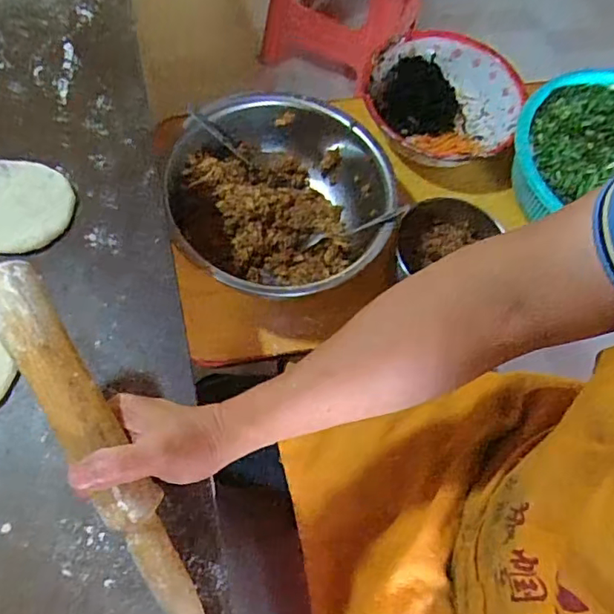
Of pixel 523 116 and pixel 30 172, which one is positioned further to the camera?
pixel 523 116

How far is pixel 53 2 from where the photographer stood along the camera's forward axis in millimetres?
659

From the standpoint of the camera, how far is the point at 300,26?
1.439 metres

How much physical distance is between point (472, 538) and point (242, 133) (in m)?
0.561

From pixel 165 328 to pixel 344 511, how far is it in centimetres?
27.0

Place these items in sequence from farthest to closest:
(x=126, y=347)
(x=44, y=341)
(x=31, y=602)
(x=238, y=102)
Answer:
(x=238, y=102), (x=126, y=347), (x=31, y=602), (x=44, y=341)

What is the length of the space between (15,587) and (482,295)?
1.288 ft

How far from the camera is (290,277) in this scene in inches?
27.91

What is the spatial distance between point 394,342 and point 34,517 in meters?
0.304

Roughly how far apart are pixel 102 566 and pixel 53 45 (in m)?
0.561

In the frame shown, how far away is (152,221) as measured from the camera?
0.537 metres

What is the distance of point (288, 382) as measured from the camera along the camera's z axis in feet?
1.271

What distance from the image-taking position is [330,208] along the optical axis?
75.7 centimetres

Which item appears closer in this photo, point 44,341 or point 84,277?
point 44,341

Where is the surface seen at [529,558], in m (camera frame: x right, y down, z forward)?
(0.142, 0.162, 0.351)

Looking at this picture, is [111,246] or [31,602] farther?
[111,246]

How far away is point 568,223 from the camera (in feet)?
1.144

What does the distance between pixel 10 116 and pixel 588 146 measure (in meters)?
0.704

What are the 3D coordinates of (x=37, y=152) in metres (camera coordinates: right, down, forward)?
(-0.276, -0.158, 0.550)

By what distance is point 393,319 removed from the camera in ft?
1.278

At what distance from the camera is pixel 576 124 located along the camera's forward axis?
77.5cm

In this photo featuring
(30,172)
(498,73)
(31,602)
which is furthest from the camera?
(498,73)

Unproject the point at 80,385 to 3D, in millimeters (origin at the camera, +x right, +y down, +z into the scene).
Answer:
(-146, 51, 340)
